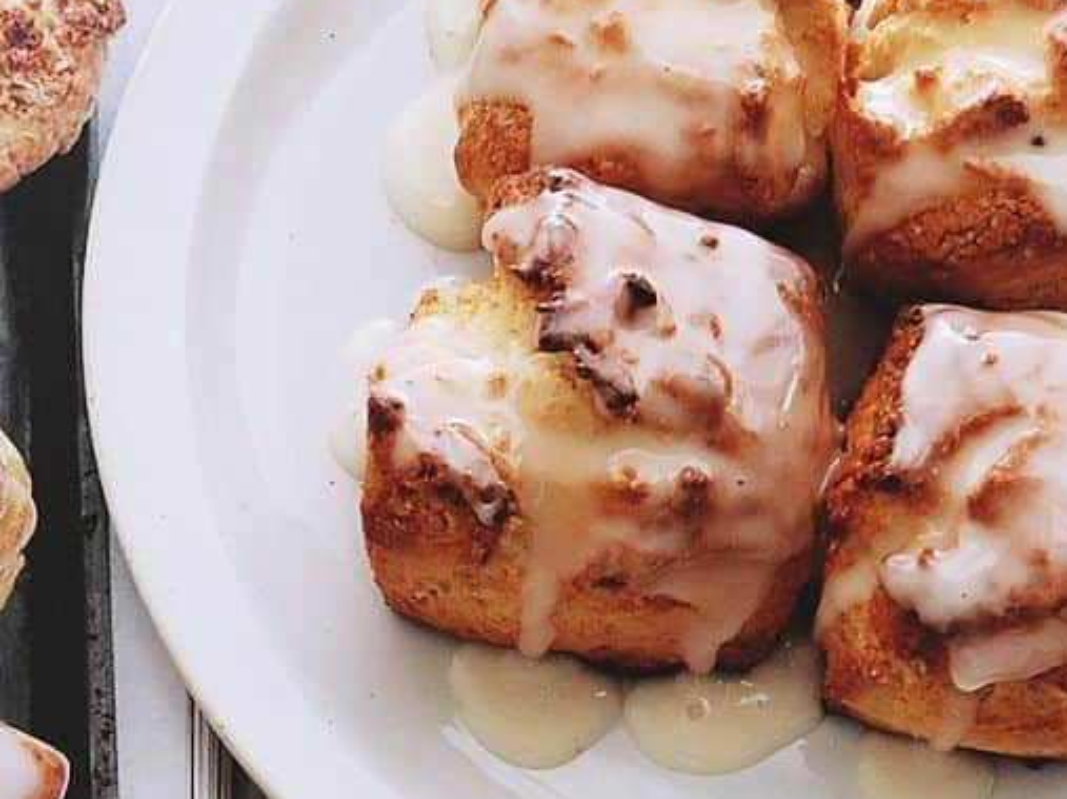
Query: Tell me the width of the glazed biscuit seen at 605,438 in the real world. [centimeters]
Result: 6.4
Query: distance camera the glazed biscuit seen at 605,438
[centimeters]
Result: 51.0
